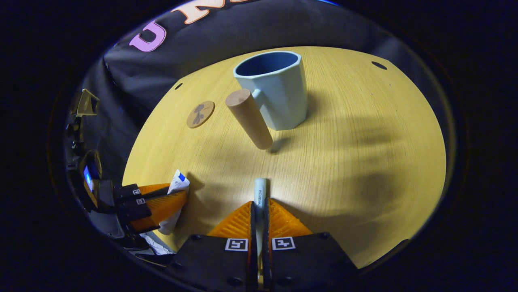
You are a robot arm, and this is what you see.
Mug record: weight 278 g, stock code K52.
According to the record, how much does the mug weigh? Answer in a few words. 278 g
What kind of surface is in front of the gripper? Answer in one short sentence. It is a light wood-grain tabletop with rounded edges.
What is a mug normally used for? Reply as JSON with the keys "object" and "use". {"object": "mug", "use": "holding drinks"}
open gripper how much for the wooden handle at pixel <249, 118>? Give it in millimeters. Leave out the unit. 20
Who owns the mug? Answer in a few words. The photo can't tell me that.
